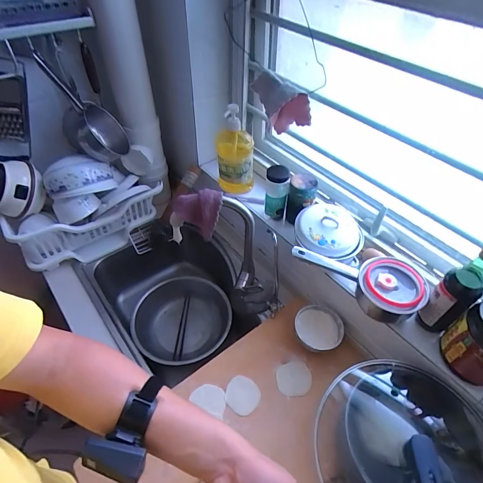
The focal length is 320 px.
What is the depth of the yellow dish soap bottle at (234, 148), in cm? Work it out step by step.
Endpoints: (234, 103), (234, 194)
Actual span ≈ 25.7 cm
Apparent span = 194 - 103 = 91 px
Depth = focal length · actual span / apparent span = 320 · 25.7 / 91 = 90.4 cm
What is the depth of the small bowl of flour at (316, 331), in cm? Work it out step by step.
Endpoints: (294, 328), (344, 328)
Actual span ≈ 12.5 cm
Apparent span = 344 - 294 = 50 px
Depth = focal length · actual span / apparent span = 320 · 12.5 / 50 = 80.0 cm
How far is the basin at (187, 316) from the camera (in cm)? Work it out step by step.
Endpoints: (130, 321), (232, 321)
Actual span ≈ 34.1 cm
Apparent span = 232 - 130 = 102 px
Depth = focal length · actual span / apparent span = 320 · 34.1 / 102 = 107.0 cm
